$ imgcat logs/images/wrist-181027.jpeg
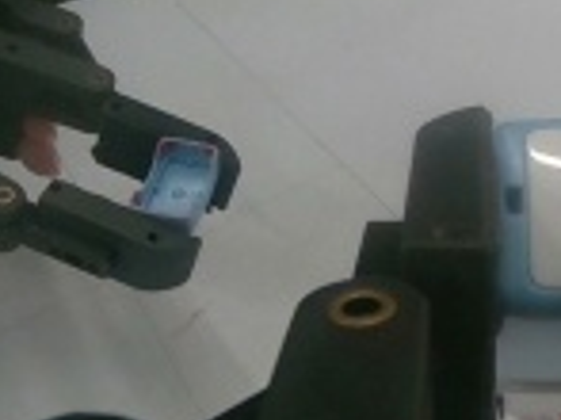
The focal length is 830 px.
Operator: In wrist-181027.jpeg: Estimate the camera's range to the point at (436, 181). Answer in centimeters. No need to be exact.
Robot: around 8 centimetres
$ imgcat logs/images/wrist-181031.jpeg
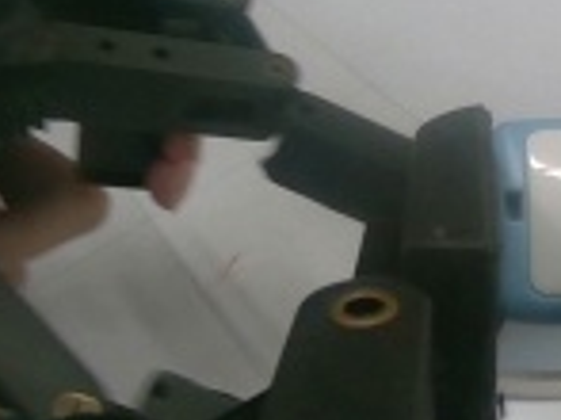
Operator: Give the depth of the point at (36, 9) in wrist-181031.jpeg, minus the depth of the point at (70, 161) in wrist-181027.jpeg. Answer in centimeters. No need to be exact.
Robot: -21 centimetres
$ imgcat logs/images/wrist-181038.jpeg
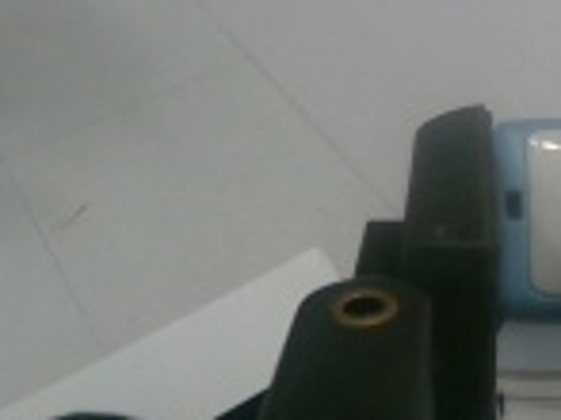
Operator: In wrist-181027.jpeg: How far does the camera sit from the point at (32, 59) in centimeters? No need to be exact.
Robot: around 25 centimetres
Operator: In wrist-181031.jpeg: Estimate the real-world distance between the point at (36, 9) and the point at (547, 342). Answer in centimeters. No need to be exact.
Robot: around 13 centimetres
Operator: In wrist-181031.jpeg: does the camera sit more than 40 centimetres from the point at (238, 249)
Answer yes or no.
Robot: no
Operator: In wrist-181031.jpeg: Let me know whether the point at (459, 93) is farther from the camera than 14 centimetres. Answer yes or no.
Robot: yes
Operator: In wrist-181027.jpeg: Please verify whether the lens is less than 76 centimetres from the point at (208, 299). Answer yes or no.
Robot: yes
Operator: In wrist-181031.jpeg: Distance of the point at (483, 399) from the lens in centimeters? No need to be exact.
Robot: around 8 centimetres
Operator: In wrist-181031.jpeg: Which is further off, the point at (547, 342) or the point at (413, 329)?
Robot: the point at (547, 342)
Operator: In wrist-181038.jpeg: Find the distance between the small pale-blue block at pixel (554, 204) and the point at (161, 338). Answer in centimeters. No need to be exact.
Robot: around 17 centimetres
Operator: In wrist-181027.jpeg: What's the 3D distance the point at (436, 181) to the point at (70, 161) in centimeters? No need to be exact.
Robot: around 32 centimetres
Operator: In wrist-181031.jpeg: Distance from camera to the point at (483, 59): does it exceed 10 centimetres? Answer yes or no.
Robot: yes
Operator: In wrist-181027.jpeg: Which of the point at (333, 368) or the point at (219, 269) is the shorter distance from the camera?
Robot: the point at (333, 368)
